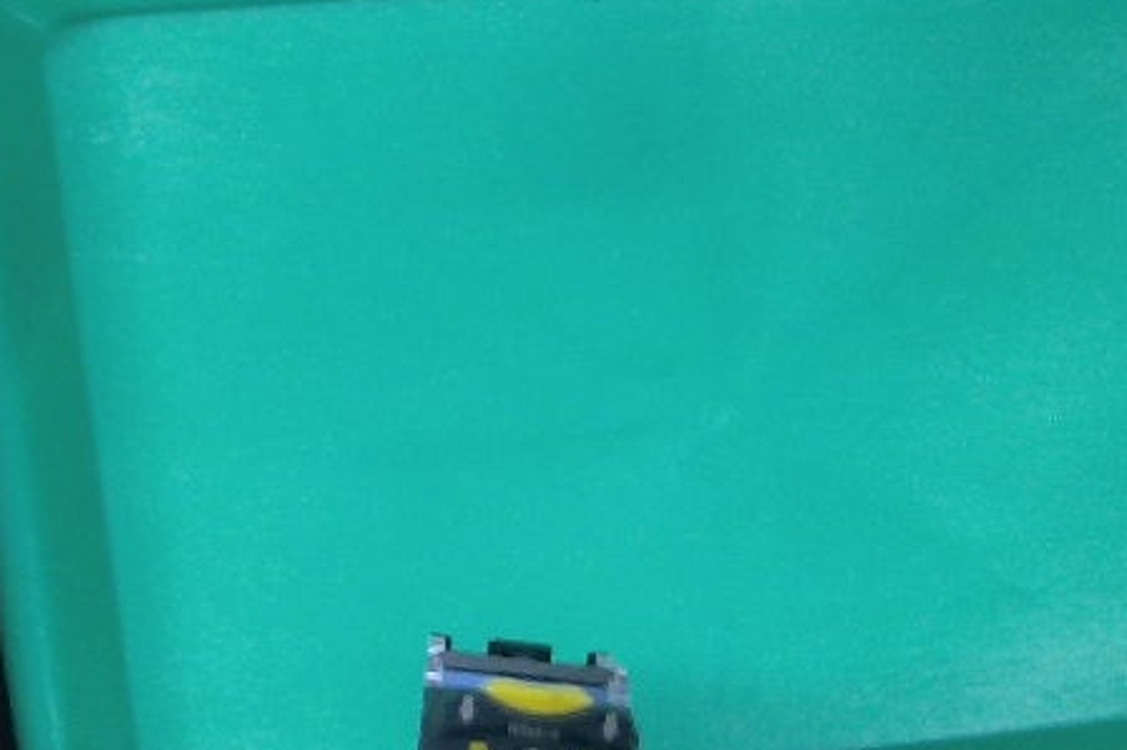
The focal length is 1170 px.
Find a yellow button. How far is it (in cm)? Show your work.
Pixel: (519, 695)
Endpoints: (488, 695), (591, 704)
Apparent size = √((591 - 488)² + (704 - 695)²) = 103 px
Real size ≈ 1.4 cm
Distance from the camera = focal length · real size / apparent size = 1170 · 1.4 / 103 = 15.9 cm
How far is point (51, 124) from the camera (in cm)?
25.3
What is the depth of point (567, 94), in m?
0.26
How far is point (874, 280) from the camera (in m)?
0.28
